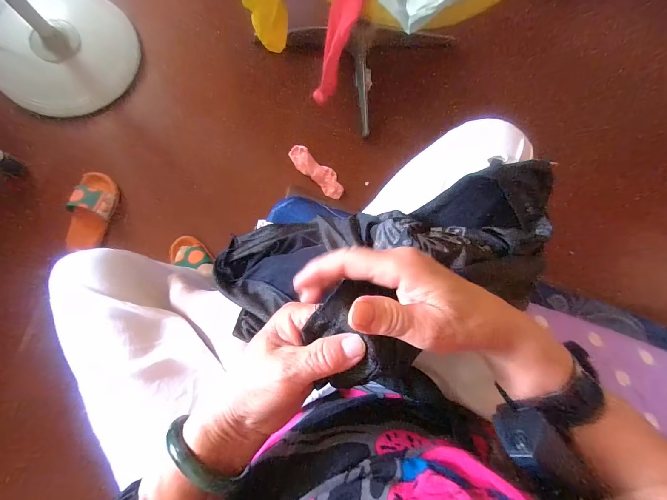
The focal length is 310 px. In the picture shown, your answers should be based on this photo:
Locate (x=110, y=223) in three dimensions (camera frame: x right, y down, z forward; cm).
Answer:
(-60.7, -7.2, 84.5)

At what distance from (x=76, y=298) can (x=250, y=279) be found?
0.199 meters

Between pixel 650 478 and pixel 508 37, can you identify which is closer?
pixel 650 478

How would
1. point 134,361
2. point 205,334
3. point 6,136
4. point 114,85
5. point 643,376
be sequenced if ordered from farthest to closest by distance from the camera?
point 6,136
point 114,85
point 643,376
point 205,334
point 134,361

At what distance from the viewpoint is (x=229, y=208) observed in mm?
986

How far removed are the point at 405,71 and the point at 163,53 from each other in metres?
0.701

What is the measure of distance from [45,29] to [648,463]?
4.600 feet

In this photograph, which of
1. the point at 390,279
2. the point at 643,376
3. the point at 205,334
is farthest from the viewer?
the point at 643,376

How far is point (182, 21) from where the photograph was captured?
0.834m

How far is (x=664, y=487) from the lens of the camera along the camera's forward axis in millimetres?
216

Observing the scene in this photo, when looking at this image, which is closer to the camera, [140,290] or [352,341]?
[352,341]

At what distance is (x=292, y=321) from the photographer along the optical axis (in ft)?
0.712

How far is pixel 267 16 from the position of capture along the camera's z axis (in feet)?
1.997

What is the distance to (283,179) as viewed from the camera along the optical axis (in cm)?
100.7

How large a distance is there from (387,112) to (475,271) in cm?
86.7

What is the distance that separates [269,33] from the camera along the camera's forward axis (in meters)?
0.638

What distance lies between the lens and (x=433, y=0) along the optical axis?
1.409 feet

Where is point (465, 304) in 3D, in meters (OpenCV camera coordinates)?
(0.082, 0.034, 0.193)

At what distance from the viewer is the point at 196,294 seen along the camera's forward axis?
1.326ft

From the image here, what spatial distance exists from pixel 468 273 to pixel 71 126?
1.107m

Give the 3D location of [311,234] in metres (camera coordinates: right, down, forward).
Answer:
(-0.028, -0.020, 0.398)

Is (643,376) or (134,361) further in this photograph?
(643,376)

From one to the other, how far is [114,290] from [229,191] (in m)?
0.631
